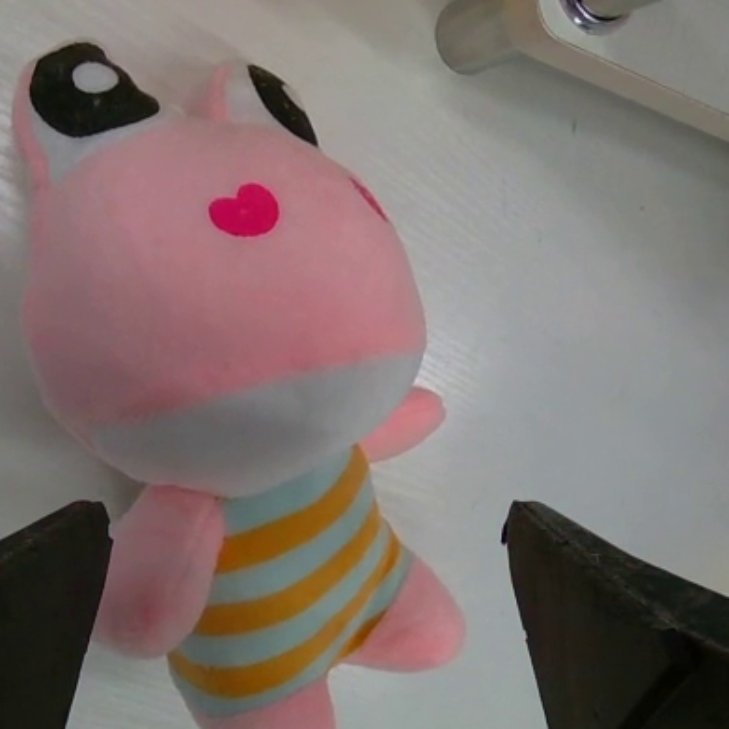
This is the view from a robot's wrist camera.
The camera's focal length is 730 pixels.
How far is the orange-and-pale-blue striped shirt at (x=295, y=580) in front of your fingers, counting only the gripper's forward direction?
11 mm.
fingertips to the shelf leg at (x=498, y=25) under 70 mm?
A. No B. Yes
A
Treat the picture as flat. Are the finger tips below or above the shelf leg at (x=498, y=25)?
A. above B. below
B
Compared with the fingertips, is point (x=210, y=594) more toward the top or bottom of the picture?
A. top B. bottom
B
